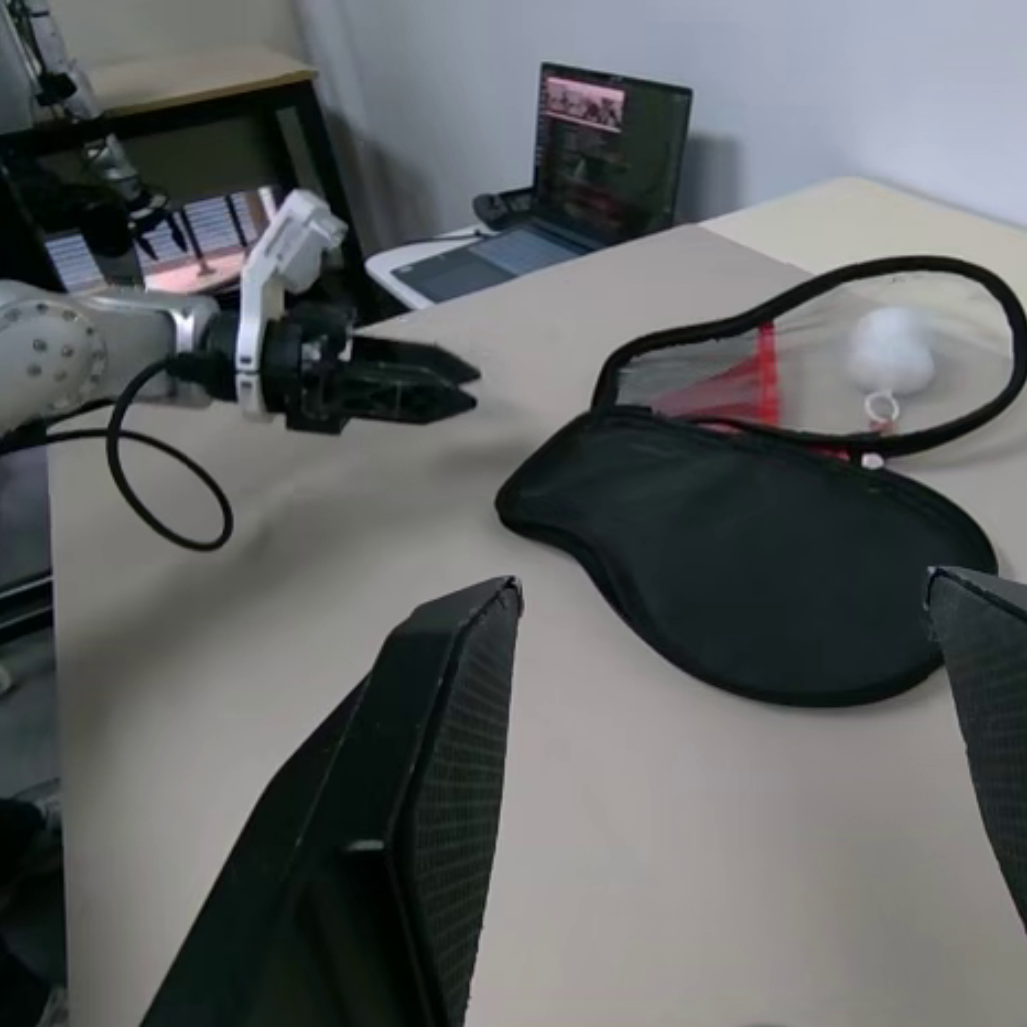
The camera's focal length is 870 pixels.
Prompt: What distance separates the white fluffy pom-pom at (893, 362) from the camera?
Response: The white fluffy pom-pom at (893, 362) sits about 56.1 centimetres away.

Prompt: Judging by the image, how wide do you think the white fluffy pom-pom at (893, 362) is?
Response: About 5.1 centimetres, judging by the image.

